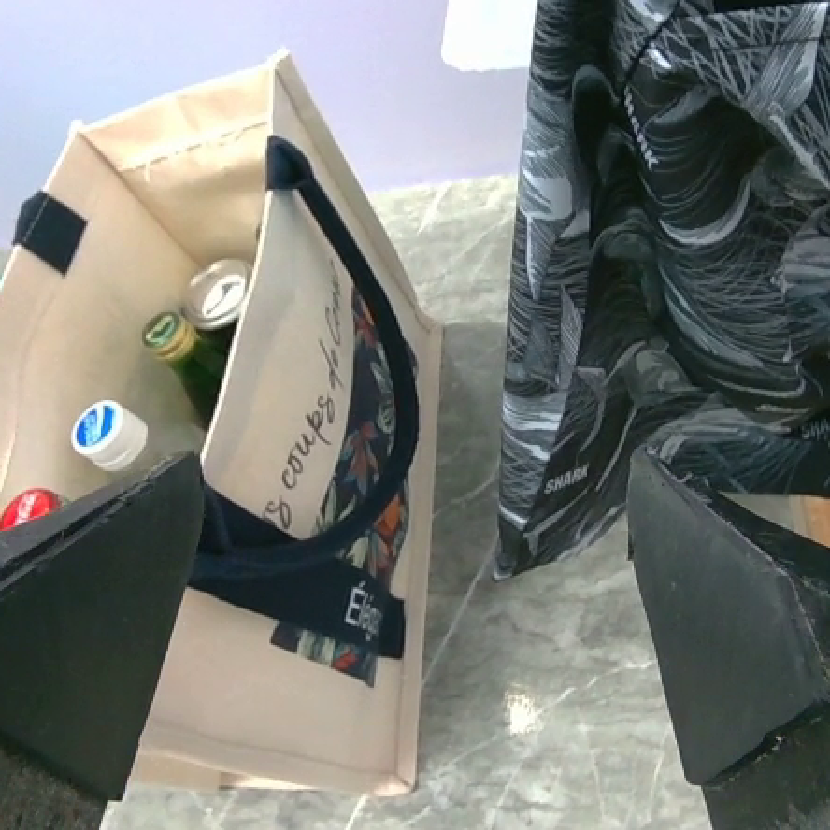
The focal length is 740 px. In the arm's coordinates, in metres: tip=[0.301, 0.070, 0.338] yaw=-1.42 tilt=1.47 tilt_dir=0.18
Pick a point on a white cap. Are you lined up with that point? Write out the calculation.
White cap: pixel (109, 436)
Where the gripper would land if lowered vertically: (620, 723)
Gap right in the image ≈ -0.206 m
Gap up in the image ≈ 0.106 m
Image right, in the arm's axes = (cos(yaw), sin(yaw)) = (cos(-1.42), sin(-1.42)) = (0.150, -0.989)
Image up, in the arm's axes = (-sin(yaw), cos(yaw)) = (0.989, 0.150)
Move = gap right * image right + gap up * image up = -0.206 * (0.150, -0.989) + 0.106 * (0.989, 0.150) = (0.074, 0.220) m
Goal = tip + move = (0.301, 0.070) + (0.074, 0.220) = (0.375, 0.290) m
Length of the move = sqrt(0.074^2 + 0.220^2) = 0.232 m
Lined up (within 0.02 m)? 0.232 >= 0.02, so no
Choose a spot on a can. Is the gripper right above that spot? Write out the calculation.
Can: pixel (30, 501)
Where the gripper would land if lowered vertically: (620, 723)
Gap right in the image ≈ -0.200 m
Gap up in the image ≈ 0.055 m
Image right, in the arm's axes = (cos(yaw), sin(yaw)) = (cos(-1.42), sin(-1.42)) = (0.150, -0.989)
Image up, in the arm's axes = (-sin(yaw), cos(yaw)) = (0.989, 0.150)
Move = gap right * image right + gap up * image up = -0.200 * (0.150, -0.989) + 0.055 * (0.989, 0.150) = (0.024, 0.206) m
Goal = tip + move = (0.301, 0.070) + (0.024, 0.206) = (0.325, 0.276) m
Length of the move = sqrt(0.024^2 + 0.206^2) = 0.207 m
Lined up (within 0.02 m)? 0.207 >= 0.02, so no
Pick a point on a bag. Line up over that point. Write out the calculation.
Bag: pixel (292, 679)
Where the gripper would land if lowered vertically: (620, 723)
Gap right in the image ≈ -0.137 m
Gap up in the image ≈ 0.006 m
Image right, in the arm's axes = (cos(yaw), sin(yaw)) = (cos(-1.42), sin(-1.42)) = (0.150, -0.989)
Image up, in the arm's axes = (-sin(yaw), cos(yaw)) = (0.989, 0.150)
Move = gap right * image right + gap up * image up = -0.137 * (0.150, -0.989) + 0.006 * (0.989, 0.150) = (-0.015, 0.136) m
Goal = tip + move = (0.301, 0.070) + (-0.015, 0.136) = (0.286, 0.206) m
Length of the move = sqrt((-0.015)^2 + 0.136^2) = 0.137 m
Already lined up (within 0.02 m)? 0.137 >= 0.02, so no
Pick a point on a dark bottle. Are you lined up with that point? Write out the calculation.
Dark bottle: pixel (171, 339)
Where the gripper would land if lowered vertically: (620, 723)
Gap right in the image ≈ -0.204 m
Gap up in the image ≈ 0.181 m
Image right, in the arm's axes = (cos(yaw), sin(yaw)) = (cos(-1.42), sin(-1.42)) = (0.150, -0.989)
Image up, in the arm's axes = (-sin(yaw), cos(yaw)) = (0.989, 0.150)
Move = gap right * image right + gap up * image up = -0.204 * (0.150, -0.989) + 0.181 * (0.989, 0.150) = (0.148, 0.229) m
Goal = tip + move = (0.301, 0.070) + (0.148, 0.229) = (0.449, 0.299) m
Length of the move = sqrt(0.148^2 + 0.229^2) = 0.273 m
Lined up (within 0.02 m)? 0.273 >= 0.02, so no
